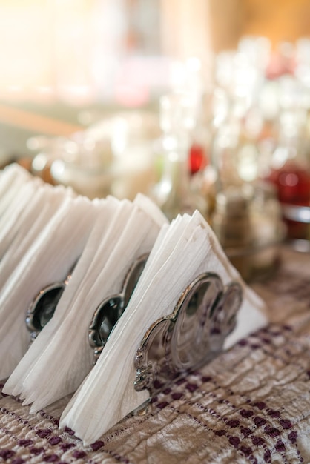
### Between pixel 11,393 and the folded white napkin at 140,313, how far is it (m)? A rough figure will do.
0.11m.

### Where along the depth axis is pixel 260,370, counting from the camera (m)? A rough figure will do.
0.68m.

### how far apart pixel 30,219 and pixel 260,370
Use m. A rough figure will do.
0.22m.

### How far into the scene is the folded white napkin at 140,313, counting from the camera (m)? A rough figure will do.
0.58m.

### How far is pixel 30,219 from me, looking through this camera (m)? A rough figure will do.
0.65m.

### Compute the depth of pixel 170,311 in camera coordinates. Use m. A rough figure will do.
0.60m.

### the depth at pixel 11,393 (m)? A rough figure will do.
0.60m.

